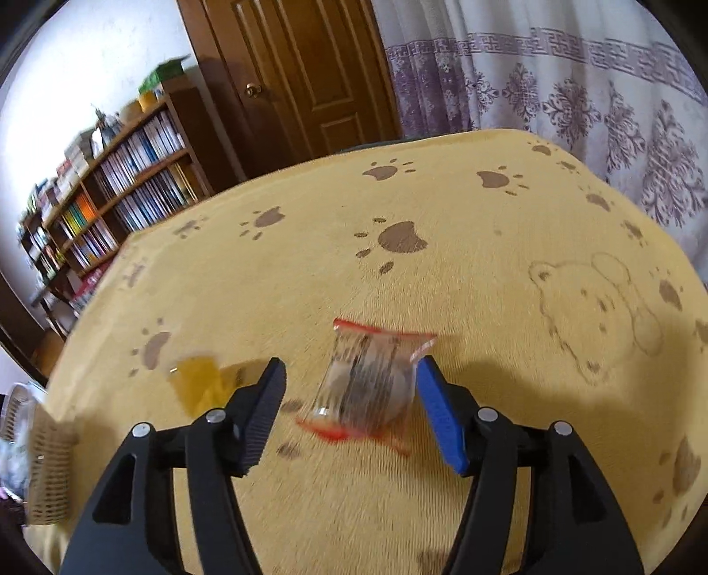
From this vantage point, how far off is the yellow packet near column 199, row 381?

Estimated at 0.136 m.

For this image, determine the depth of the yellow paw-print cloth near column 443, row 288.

0.173 m from the camera.

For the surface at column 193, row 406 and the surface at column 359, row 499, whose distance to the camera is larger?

My answer is the surface at column 193, row 406.

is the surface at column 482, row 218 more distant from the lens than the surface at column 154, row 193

No.

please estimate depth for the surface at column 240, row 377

I'd say 0.165 m.

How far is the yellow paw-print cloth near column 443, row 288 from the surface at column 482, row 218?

It's about 0.088 m.

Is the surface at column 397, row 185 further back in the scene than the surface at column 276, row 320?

Yes.

